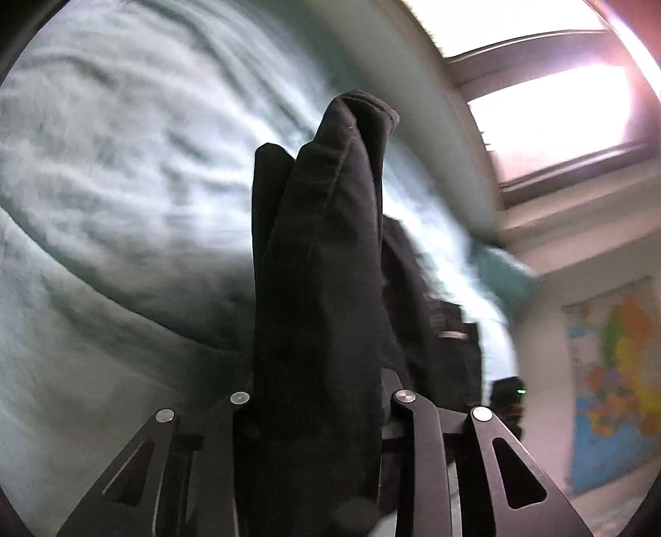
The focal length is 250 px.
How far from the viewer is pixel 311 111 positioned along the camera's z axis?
0.320 m

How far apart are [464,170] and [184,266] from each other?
0.744m

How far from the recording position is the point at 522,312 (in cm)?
84.1

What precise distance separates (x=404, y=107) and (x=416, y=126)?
63 mm

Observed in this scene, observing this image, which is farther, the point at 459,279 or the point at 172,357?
the point at 459,279

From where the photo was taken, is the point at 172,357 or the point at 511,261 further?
the point at 511,261

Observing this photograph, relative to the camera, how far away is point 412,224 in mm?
537

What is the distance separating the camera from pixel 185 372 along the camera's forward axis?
0.146m

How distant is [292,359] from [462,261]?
0.816 m

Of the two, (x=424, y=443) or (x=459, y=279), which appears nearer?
(x=424, y=443)

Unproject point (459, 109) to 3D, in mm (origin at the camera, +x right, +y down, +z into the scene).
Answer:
(330, -416, 456)

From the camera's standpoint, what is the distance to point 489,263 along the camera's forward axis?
0.812 meters

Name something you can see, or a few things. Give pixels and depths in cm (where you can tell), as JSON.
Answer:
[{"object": "pale green quilt", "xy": [123, 198], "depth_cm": 11.9}, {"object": "black garment", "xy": [322, 264], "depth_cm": 9.1}, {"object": "coloured map", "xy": [615, 371]}]

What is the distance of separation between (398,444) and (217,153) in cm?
23.1

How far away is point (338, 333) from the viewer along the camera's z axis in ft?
0.267

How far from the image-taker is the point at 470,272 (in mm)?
802

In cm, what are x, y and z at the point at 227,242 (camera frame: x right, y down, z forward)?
(-7.5, -2.8, 18.2)

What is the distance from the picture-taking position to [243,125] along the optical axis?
0.212m
